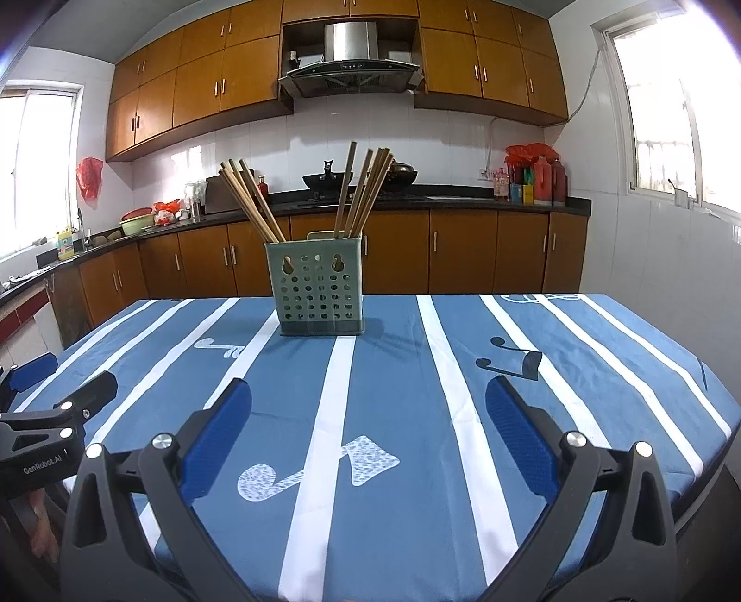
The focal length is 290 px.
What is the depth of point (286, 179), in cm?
188.2
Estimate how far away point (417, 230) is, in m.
1.501
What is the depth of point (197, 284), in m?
1.556
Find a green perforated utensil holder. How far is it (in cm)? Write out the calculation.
Position in the image: (317, 272)
Endpoints: (272, 286), (361, 282)
Size in pixels = √((361 − 272)² + (286 − 282)²) = 89 px
True size ≈ 12.8 cm
Depth = focal length × true size ÷ size in pixels = 290 × 12.8 ÷ 89 = 41.7 cm
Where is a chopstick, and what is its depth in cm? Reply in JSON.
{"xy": [353, 205], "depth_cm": 33.5}
